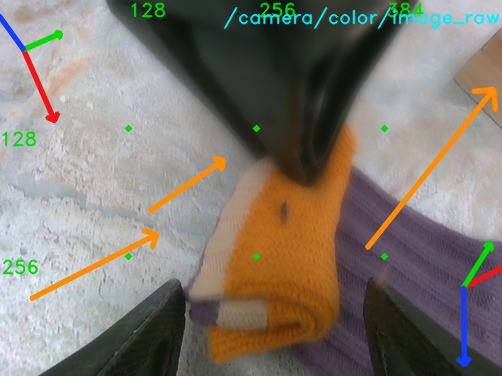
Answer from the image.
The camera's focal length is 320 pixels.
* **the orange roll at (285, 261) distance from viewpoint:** 8.9 cm
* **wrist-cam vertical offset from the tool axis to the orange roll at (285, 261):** 1.3 cm up
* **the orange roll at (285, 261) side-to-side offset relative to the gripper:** 0.3 cm to the right
